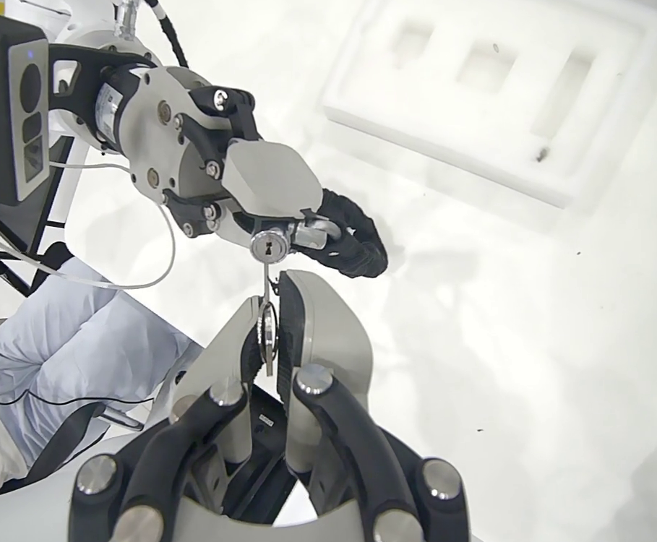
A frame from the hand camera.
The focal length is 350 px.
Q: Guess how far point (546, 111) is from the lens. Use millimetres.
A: Approx. 389 millimetres.
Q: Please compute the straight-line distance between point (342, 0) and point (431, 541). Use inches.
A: Approx. 23.4 inches.
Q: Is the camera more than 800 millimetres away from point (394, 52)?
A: No.
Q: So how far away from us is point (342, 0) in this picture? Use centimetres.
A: Approx. 48.4 centimetres.
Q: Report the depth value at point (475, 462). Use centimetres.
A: Approx. 41.7 centimetres.
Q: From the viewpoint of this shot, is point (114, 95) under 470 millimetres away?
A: Yes.
